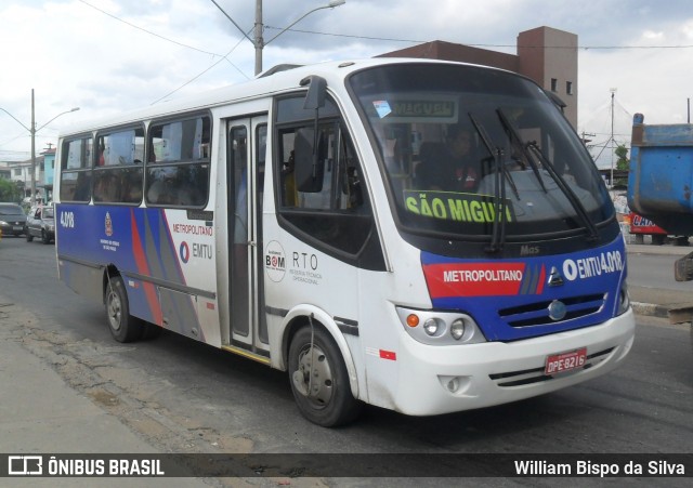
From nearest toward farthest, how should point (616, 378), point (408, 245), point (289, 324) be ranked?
point (408, 245) < point (289, 324) < point (616, 378)

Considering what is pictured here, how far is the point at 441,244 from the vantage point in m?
4.36

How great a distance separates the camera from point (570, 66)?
4353 cm

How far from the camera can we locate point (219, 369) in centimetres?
724

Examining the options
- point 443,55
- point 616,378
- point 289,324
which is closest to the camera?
point 289,324

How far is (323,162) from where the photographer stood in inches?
199

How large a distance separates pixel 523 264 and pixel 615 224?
1.23 meters

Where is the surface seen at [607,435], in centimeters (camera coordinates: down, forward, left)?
(140, 504, -191)

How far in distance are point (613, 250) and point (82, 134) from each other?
7523mm

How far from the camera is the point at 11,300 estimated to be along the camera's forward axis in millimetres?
12391

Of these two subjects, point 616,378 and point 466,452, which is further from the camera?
point 616,378

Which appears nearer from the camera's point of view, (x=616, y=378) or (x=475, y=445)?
(x=475, y=445)

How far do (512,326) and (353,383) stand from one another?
45.3 inches

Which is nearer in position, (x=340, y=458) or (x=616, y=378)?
(x=340, y=458)

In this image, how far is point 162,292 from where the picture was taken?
7.46m

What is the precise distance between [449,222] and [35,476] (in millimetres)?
3106

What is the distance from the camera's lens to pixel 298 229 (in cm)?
530

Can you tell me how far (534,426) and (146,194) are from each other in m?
4.90

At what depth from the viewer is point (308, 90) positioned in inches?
201

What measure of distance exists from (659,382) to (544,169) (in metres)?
2.83

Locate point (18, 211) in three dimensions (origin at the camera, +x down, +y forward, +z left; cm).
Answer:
(-162, 3447, 1635)

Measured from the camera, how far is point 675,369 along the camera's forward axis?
6965 millimetres

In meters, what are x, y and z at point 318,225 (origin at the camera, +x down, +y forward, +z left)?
(-0.14, 5.10, 0.20)
